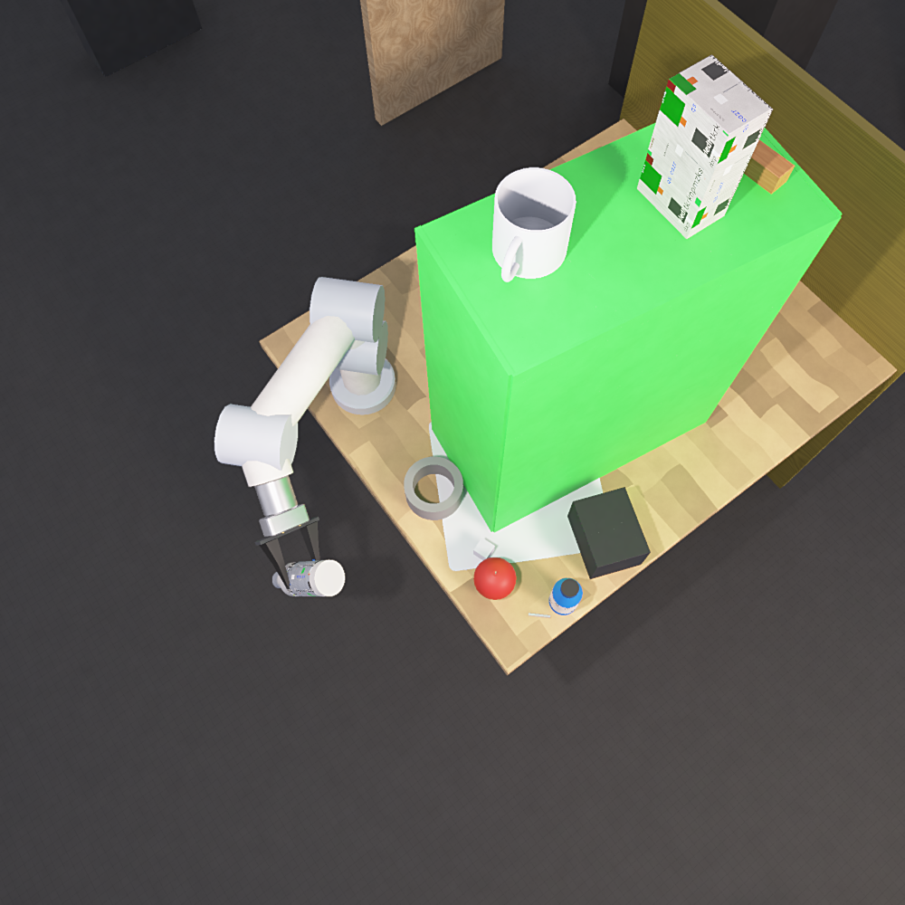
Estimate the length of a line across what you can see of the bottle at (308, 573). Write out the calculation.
Actual span ≈ 5.4 cm
Edge pixels: (308, 561), (308, 595)
Span in pixels = 595 − 561 = 34 px
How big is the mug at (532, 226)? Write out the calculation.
Actual span ≈ 12.4 cm
Edge pixels: (530, 277), (536, 168)
Span in pixels = √((536 − 530)² + (277 − 168)²) = 109 px
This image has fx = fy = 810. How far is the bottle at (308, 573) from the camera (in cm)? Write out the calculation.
Depth = focal length × actual span ÷ span in pixels = 810 × 5.4 ÷ 34 = 128.6 cm
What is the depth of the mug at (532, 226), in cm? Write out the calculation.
Depth = focal length × actual span ÷ span in pixels = 810 × 12.4 ÷ 109 = 92.1 cm
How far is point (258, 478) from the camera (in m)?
1.290
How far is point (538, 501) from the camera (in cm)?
145.3
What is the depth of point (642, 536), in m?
1.392
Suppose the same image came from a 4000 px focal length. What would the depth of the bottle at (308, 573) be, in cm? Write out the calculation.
Depth = focal length × actual span ÷ span in pixels = 4000 × 5.4 ÷ 34 = 635.3 cm
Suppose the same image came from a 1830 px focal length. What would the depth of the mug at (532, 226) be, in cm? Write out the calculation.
Depth = focal length × actual span ÷ span in pixels = 1830 × 12.4 ÷ 109 = 208.2 cm
